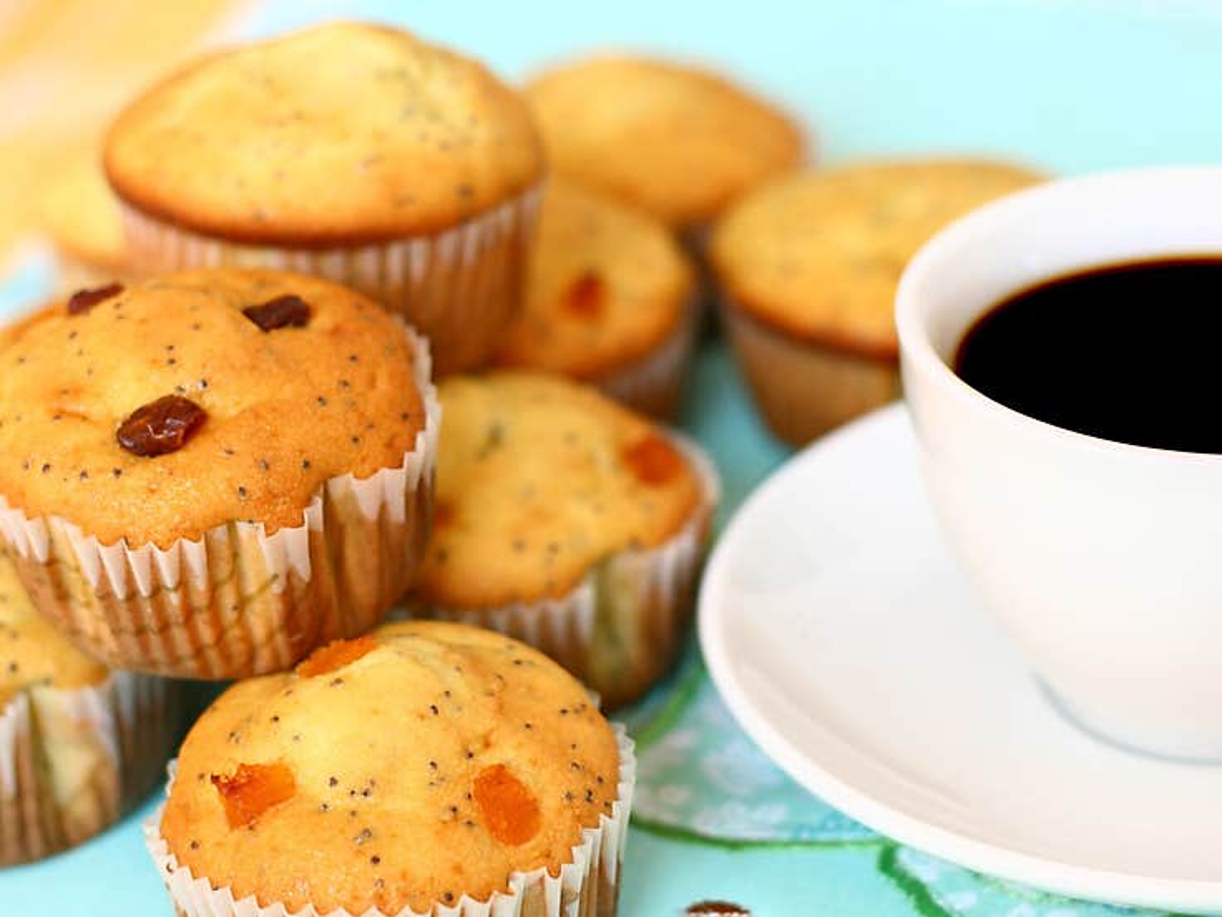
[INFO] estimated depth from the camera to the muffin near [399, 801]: 390mm
